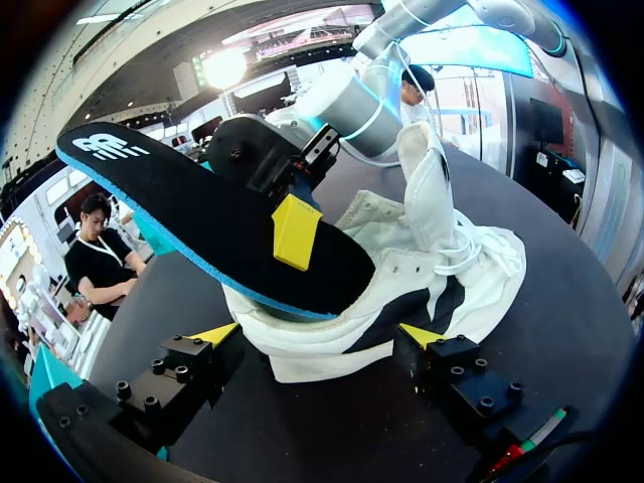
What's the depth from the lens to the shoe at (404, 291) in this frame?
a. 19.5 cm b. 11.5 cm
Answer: b. 11.5 cm
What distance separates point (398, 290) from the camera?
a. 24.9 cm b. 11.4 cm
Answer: b. 11.4 cm
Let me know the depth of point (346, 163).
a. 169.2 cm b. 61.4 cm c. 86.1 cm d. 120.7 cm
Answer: b. 61.4 cm
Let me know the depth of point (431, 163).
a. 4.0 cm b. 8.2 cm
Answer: b. 8.2 cm
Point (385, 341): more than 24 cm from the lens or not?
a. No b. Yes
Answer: a. No
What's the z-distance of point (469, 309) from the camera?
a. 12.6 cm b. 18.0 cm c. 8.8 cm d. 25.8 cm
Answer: a. 12.6 cm
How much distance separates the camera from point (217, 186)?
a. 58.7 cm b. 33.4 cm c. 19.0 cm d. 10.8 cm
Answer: d. 10.8 cm
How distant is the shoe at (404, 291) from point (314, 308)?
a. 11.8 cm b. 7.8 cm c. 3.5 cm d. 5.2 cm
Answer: d. 5.2 cm
